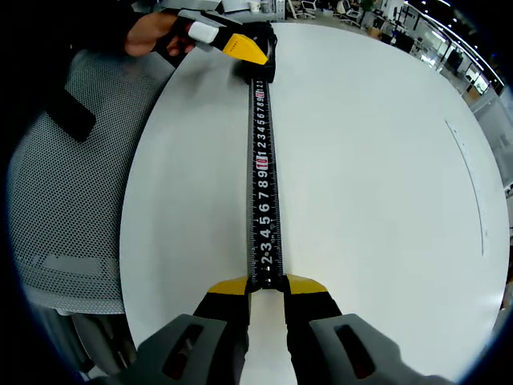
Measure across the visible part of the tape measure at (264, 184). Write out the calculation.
Actual size ≈ 2.2 cm
Opposite edges: (248, 184), (276, 184)
Size in the image = 276 − 248 = 28 px
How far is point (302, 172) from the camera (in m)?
0.152
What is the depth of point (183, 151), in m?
0.170
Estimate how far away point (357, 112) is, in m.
0.174
